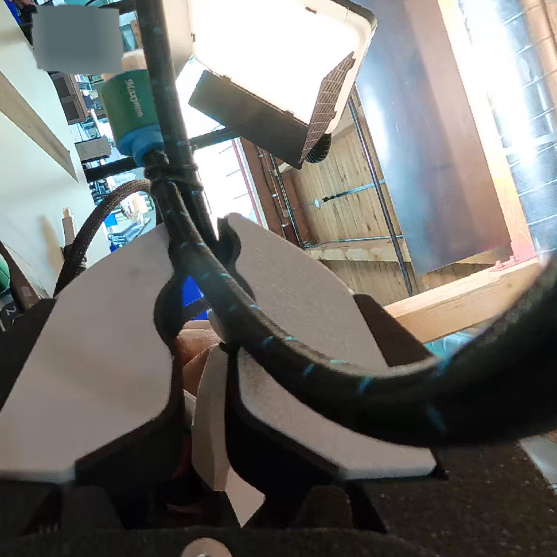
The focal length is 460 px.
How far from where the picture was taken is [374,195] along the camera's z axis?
4879 millimetres

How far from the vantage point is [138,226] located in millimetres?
4203

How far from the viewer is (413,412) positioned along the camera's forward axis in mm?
55

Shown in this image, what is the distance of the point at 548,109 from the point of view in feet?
5.992

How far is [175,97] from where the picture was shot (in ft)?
0.325

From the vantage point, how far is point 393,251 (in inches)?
169.74

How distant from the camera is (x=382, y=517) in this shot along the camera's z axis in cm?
6.3

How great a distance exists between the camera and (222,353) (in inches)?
5.65

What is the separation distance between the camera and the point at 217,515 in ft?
0.559
